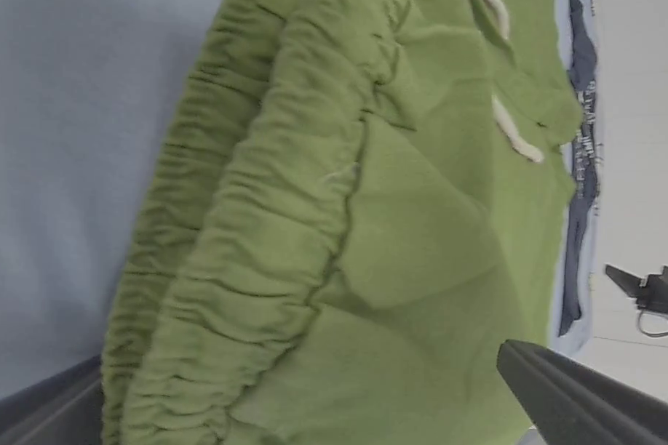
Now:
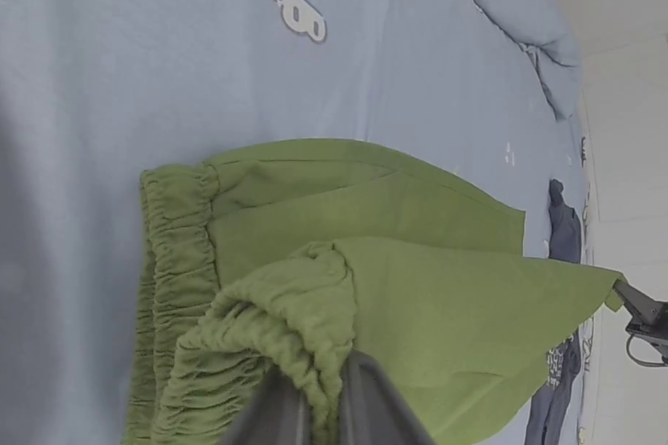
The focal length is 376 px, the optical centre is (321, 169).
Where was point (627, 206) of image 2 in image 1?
[635, 62]
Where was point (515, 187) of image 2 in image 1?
out of view
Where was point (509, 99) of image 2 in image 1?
out of view
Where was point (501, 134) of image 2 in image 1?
out of view
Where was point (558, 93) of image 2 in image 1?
out of view
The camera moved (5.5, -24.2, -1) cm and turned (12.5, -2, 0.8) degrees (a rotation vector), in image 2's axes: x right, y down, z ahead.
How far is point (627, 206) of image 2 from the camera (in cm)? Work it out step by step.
In image 1: (635, 62)
Lens distortion: too large to triangulate
Estimated depth ≈ 90.7 cm
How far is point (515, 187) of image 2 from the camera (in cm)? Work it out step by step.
In image 1: out of view, so can't triangulate
Estimated depth ≈ 52.1 cm
